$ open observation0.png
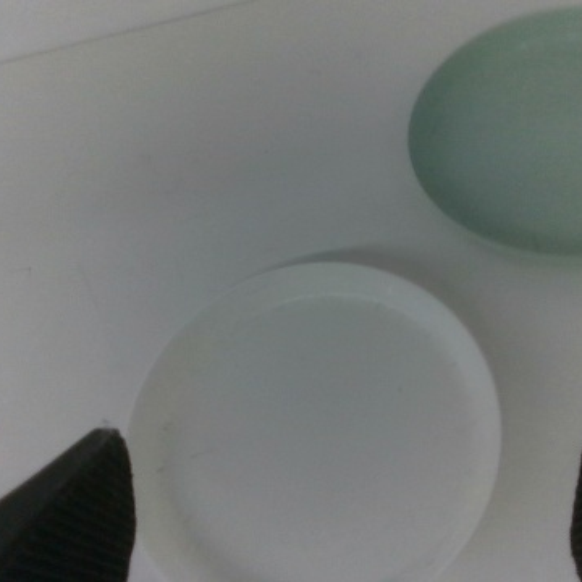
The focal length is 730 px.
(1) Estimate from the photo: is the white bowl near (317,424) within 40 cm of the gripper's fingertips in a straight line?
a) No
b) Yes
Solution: b
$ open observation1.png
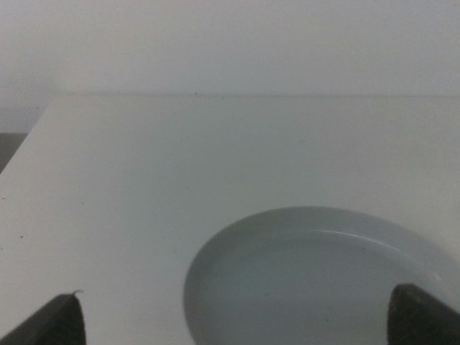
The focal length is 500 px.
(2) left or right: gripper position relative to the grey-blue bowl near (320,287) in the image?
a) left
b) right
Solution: a
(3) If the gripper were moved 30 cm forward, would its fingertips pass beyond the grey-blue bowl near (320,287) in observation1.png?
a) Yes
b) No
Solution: a
